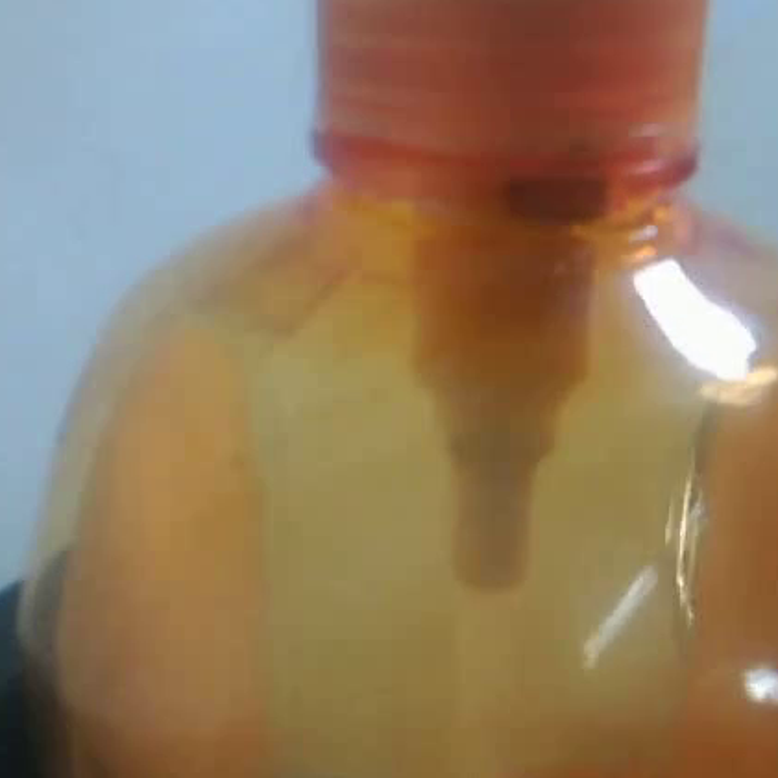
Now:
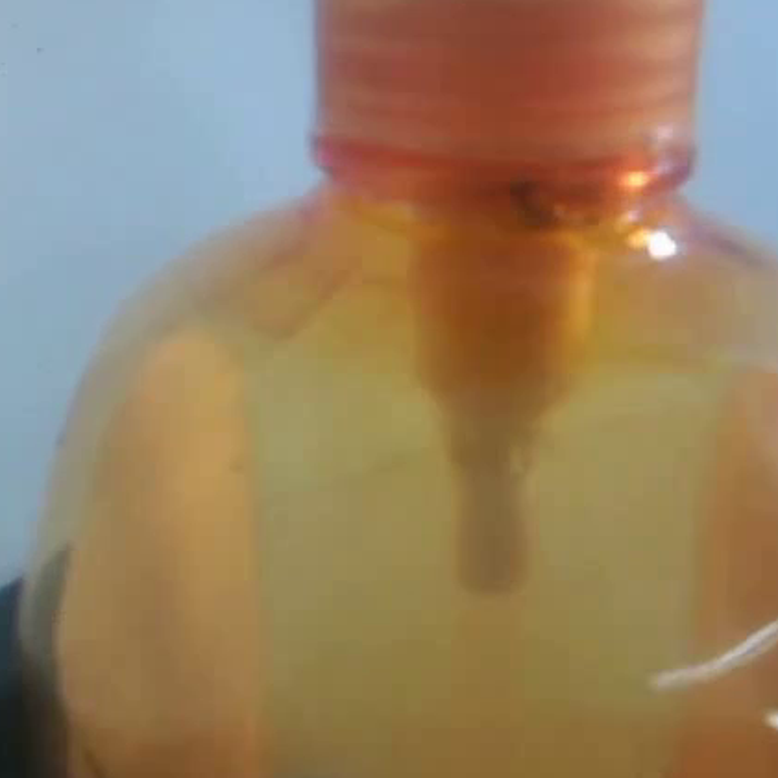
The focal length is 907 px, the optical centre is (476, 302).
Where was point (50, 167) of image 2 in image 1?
out of view
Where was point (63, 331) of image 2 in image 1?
out of view
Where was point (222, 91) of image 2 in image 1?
out of view
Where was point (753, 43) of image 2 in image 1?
out of view
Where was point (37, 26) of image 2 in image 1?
out of view
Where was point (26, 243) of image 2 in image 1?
out of view
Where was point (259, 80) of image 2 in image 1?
out of view
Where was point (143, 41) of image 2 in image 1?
out of view
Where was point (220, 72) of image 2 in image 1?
out of view
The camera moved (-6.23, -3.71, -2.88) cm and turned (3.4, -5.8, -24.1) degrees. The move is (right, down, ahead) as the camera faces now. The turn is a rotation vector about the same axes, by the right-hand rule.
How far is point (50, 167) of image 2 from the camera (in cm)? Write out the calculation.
Same point in image 1: out of view, so can't triangulate
Depth by eye ≈ 43.0 cm
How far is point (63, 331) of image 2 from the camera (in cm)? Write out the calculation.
Same point in image 1: out of view, so can't triangulate
Depth by eye ≈ 46.2 cm
